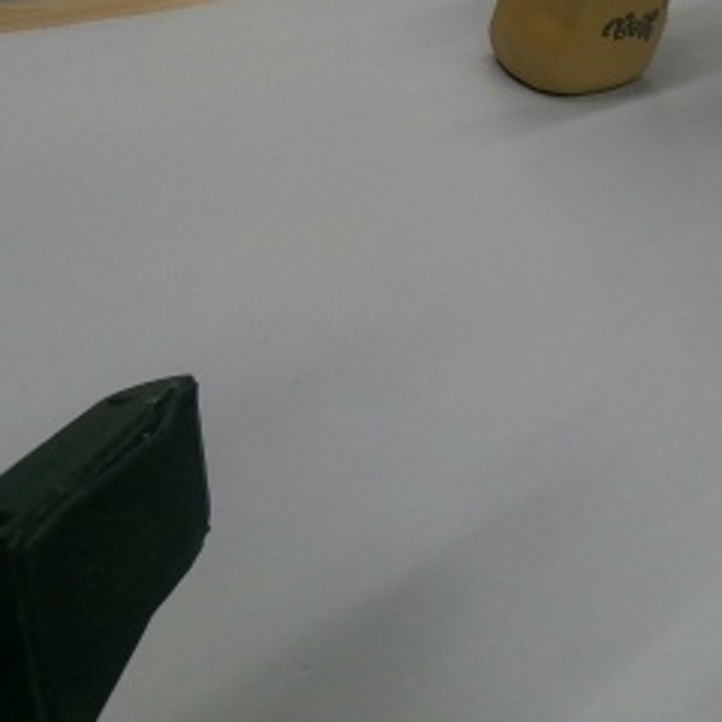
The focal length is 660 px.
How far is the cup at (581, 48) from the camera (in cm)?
31.8
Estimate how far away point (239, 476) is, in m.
0.16
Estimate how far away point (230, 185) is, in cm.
24.4
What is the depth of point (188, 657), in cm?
13.2
